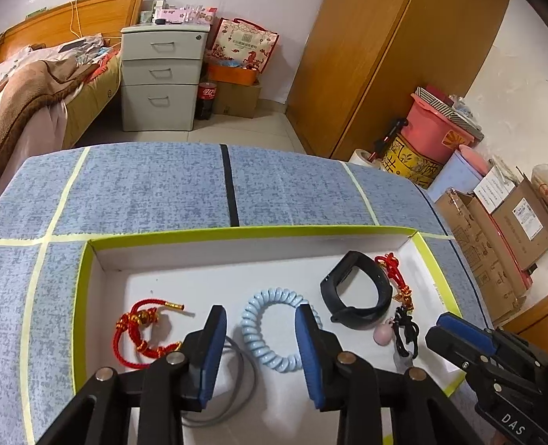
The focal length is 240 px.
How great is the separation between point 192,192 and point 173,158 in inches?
2.08

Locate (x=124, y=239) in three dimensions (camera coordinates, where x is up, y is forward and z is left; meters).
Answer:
(-0.008, 0.121, 0.086)

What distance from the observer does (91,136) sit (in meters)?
0.955

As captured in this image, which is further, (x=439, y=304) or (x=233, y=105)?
(x=233, y=105)

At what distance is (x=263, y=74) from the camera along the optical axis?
1.421m

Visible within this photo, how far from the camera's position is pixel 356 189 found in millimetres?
278

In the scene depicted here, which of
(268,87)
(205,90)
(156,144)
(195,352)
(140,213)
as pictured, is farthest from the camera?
(268,87)

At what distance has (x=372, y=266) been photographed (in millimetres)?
190

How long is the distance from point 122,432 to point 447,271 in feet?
1.101

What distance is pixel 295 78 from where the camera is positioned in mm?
1439

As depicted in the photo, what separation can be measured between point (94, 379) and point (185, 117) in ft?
4.200

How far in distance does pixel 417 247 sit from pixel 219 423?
0.228 metres

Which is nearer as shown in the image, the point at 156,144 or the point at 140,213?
the point at 140,213

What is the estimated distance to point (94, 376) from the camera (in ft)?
0.172

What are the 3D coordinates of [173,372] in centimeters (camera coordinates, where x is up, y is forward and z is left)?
(-4.8, 6.3, 3.3)

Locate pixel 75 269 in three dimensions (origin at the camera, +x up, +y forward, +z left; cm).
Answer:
(-2.8, 12.3, 13.6)

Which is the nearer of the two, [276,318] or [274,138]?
[276,318]

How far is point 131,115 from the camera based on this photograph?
0.992m

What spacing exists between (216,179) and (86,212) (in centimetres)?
12.0

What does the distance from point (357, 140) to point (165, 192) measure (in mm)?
992

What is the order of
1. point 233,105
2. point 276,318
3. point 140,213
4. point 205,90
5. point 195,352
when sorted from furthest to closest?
point 233,105 → point 205,90 → point 140,213 → point 276,318 → point 195,352

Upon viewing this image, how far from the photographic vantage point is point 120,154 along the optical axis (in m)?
0.206

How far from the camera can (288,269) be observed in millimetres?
176
